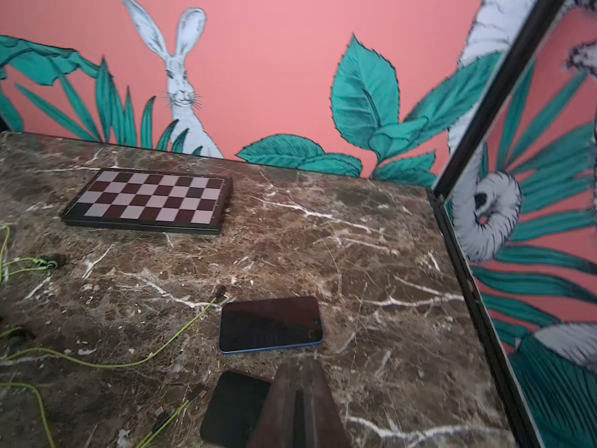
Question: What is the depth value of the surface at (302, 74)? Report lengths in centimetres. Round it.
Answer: 55 cm

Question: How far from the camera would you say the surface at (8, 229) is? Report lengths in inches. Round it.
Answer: 17 in

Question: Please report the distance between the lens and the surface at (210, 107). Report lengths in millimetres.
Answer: 611 mm

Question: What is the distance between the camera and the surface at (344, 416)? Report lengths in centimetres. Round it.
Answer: 30 cm

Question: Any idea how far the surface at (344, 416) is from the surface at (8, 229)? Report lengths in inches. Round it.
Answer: 25 in

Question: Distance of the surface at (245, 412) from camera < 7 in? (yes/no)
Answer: no

